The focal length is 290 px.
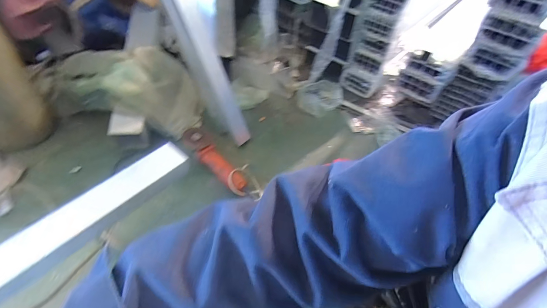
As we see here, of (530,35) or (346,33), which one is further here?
(346,33)

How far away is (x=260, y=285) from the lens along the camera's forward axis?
0.767ft

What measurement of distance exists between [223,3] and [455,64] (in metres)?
0.802

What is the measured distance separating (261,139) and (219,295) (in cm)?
86.5

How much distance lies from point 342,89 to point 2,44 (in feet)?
3.666

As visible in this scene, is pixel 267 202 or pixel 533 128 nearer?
pixel 533 128

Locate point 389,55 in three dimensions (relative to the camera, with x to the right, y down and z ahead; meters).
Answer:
(0.424, -0.358, 1.040)

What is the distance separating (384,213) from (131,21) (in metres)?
1.352

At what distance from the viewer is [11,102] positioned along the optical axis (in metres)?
0.866

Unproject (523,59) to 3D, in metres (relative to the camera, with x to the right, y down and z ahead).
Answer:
(0.670, -0.252, 0.764)

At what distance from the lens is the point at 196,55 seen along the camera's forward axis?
962 millimetres

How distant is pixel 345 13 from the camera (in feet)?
3.196

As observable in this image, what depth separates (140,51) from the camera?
101.5 cm

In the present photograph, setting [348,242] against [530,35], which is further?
[530,35]

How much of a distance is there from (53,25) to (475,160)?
1.503 metres

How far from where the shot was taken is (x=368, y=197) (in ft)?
0.702

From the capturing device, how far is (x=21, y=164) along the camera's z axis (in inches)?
35.76

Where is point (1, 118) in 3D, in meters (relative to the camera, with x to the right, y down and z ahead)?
(-0.827, -0.108, 0.868)

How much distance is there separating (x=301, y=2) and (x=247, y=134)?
1.769 ft

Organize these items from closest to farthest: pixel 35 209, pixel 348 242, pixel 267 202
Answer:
pixel 348 242 < pixel 267 202 < pixel 35 209

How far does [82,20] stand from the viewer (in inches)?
45.87

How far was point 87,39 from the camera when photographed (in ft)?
4.042

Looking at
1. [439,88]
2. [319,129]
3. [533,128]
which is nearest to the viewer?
[533,128]
